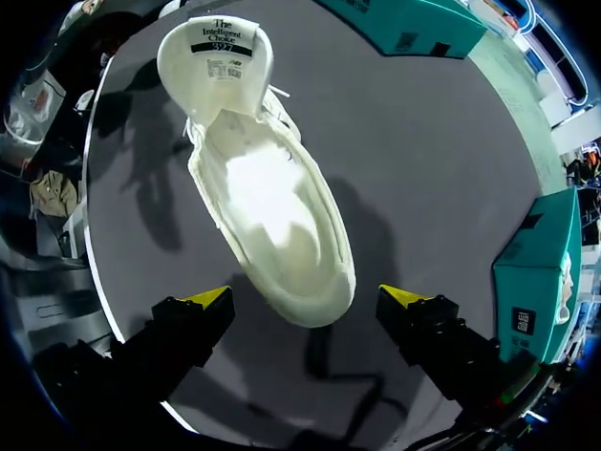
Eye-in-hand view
how far is point (403, 118) from point (365, 127) in real life
A. 6.6 cm
B. 3.3 cm
A
How far would I have to move to get from point (287, 388) to point (227, 251) in a straight line?
A. 19.6 cm
B. 43.1 cm
A
What's the distance from my viewpoint to point (287, 388)?
A. 20.3 cm
B. 11.8 cm
C. 34.9 cm
A
Find the depth of point (451, 162).
A. 4.9 cm
B. 22.2 cm
C. 10.4 cm
B
Distance of point (403, 118) from the lens?
A. 8.3 cm
B. 22.6 cm
C. 13.7 cm
B
Distance of point (451, 162) relative to point (453, 162)?
0.4 cm.
depth of point (365, 127)
A. 57.1 cm
B. 91.0 cm
C. 35.8 cm
D. 22.5 cm
D
Estimate depth: point (227, 251).
A. 34.5 cm
B. 21.4 cm
B
